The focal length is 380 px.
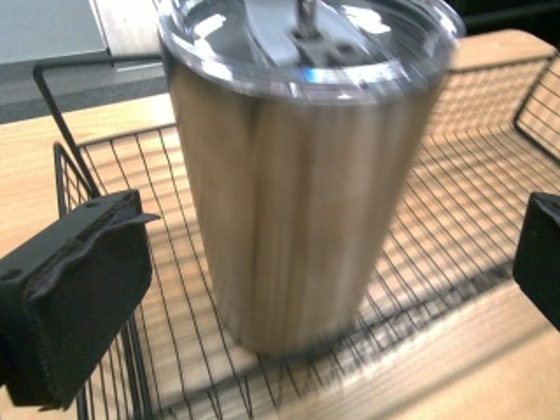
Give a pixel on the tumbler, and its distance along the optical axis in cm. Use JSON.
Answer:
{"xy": [301, 165], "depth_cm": 10.3}

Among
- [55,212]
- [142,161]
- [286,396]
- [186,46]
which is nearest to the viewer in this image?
[186,46]

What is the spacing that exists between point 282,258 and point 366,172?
0.04 metres

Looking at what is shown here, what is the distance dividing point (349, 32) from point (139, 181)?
0.737 ft

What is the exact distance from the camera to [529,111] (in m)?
0.37

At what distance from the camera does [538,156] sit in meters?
0.32

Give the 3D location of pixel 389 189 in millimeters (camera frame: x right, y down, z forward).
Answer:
(36, -7, 122)

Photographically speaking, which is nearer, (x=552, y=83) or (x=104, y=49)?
(x=552, y=83)

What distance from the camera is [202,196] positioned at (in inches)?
5.31

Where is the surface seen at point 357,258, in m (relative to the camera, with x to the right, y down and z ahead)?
(0.030, 0.018, 0.144)

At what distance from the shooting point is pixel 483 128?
1.137 feet

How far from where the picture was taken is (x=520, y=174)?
1.007 feet

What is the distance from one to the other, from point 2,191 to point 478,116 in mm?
409

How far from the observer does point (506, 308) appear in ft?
0.74

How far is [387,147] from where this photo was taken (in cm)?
10.6

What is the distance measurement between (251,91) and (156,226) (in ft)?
0.64

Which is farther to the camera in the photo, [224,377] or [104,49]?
[104,49]

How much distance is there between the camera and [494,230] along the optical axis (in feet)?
0.88
